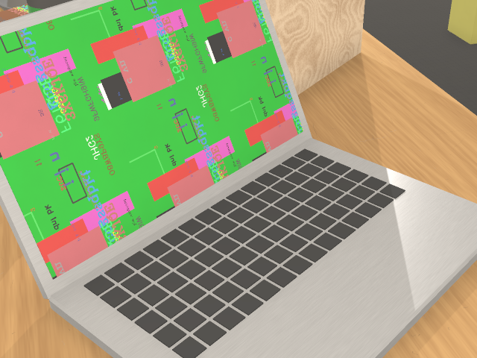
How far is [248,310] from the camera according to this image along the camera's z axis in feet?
1.58

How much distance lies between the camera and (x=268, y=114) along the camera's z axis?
0.65m

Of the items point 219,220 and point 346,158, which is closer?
point 219,220

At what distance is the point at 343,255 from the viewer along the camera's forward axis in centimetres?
53.2

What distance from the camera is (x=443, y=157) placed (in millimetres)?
675

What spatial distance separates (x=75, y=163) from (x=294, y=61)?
0.33 meters

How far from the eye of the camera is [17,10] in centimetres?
86.5

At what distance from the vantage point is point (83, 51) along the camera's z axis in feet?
1.73

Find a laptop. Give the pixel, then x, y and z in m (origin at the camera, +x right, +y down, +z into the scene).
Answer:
(206, 192), at (-0.028, 0.011, 0.599)

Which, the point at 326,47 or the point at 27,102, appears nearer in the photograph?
the point at 27,102

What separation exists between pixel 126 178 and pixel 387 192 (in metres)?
0.23

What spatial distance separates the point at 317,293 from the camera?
497 mm

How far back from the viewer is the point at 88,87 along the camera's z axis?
529mm

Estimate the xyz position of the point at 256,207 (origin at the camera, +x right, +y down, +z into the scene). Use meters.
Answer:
(0.015, 0.024, 0.587)

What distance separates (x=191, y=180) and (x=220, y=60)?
11.3cm

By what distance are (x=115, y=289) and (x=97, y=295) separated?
0.045ft

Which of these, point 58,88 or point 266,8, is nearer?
point 58,88

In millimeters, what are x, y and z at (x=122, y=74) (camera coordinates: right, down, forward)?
(-92, -83, 549)
